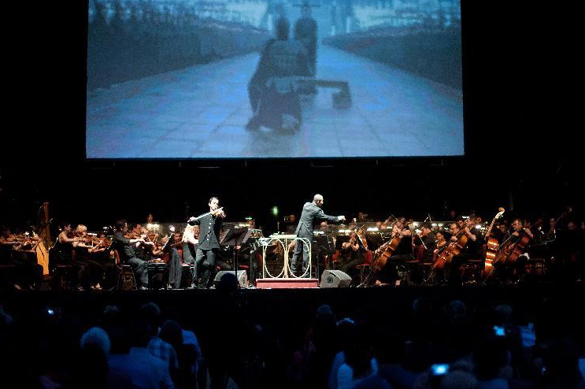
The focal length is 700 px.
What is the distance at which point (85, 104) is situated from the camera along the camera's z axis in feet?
46.4

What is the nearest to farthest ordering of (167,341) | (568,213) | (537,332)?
(537,332)
(167,341)
(568,213)

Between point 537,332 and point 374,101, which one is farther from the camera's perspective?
point 374,101

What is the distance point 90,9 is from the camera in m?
13.8

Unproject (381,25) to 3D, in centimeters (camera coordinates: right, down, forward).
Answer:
(181, -344, 1422)

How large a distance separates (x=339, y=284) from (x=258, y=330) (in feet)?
16.9

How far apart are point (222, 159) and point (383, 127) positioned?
3358 mm

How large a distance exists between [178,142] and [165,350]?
375 inches

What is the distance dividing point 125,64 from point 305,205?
16.4ft

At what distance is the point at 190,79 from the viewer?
14.1m

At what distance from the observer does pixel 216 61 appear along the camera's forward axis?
14.1 m

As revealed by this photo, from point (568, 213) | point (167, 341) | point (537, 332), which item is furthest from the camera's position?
point (568, 213)

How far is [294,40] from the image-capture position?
14.0 m

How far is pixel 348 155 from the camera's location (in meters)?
14.1

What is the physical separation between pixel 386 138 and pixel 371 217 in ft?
8.20

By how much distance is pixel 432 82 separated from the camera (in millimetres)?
14301

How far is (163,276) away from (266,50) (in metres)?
4.93

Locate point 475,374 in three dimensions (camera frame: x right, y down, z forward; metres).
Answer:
(0.81, 0.80, 3.07)

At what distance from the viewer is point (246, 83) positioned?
14055mm

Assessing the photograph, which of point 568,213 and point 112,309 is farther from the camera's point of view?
point 568,213

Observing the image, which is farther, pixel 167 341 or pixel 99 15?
pixel 99 15

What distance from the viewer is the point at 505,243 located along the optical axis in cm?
1220

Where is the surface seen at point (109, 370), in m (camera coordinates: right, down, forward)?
(-0.88, 0.84, 3.34)
